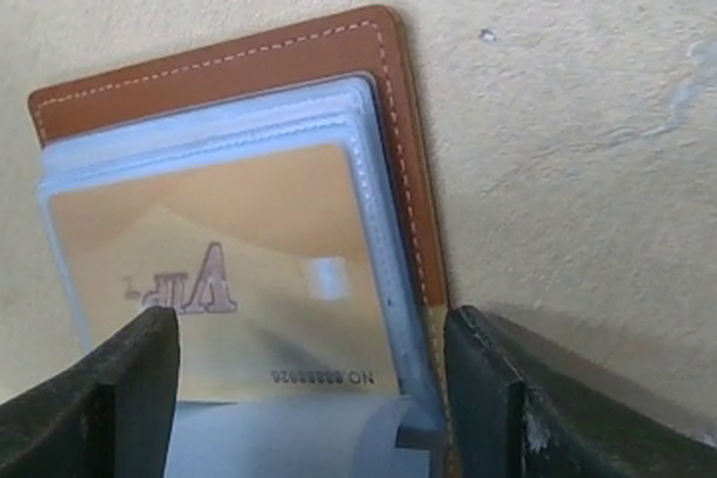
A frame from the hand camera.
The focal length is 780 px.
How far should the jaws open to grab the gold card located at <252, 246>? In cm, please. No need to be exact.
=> 5cm.
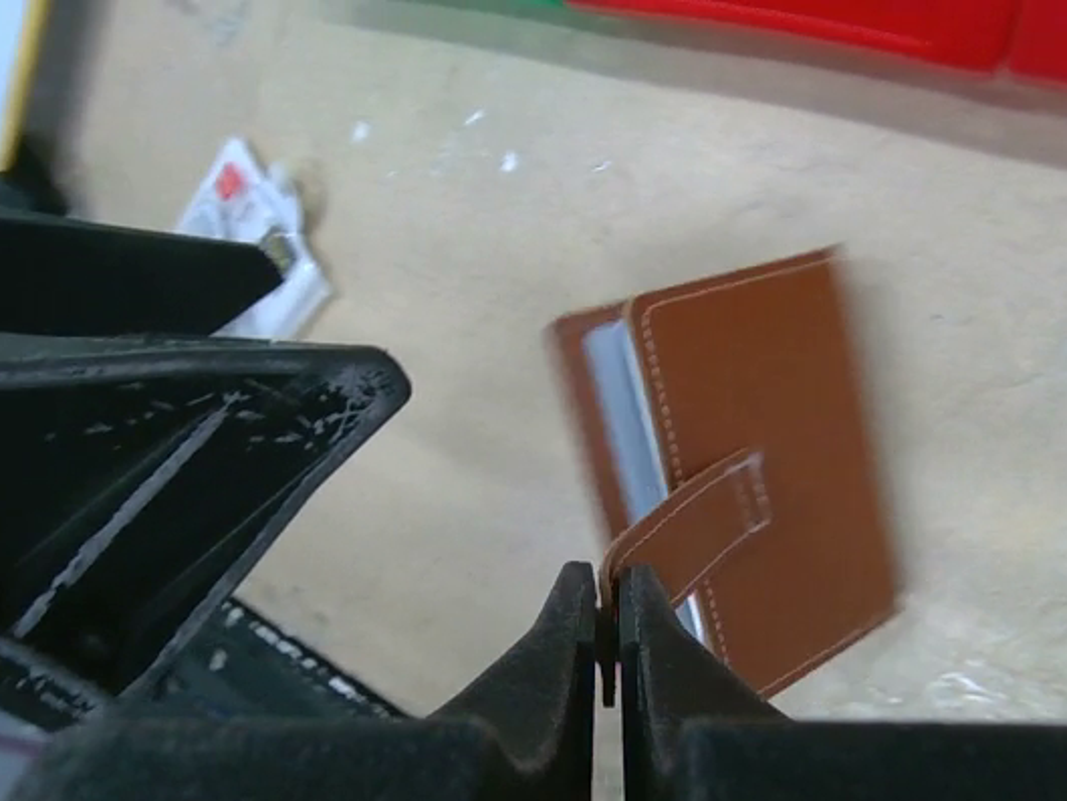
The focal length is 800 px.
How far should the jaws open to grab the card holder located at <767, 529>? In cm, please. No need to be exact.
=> 8cm.
